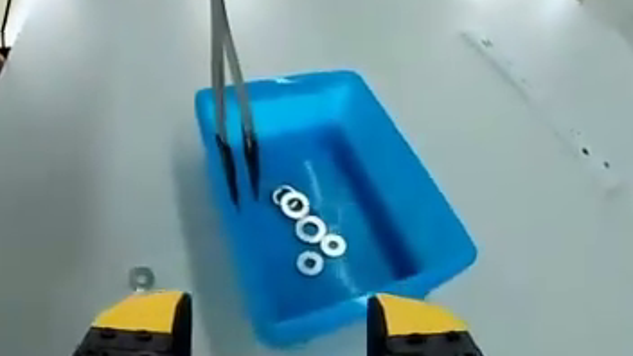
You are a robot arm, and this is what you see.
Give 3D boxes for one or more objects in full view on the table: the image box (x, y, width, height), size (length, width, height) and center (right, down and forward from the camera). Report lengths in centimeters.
- blue plastic tray: [196, 72, 281, 275], [17.9, 12.5, 5.2], [0.0, 0.7, 23.8] cm

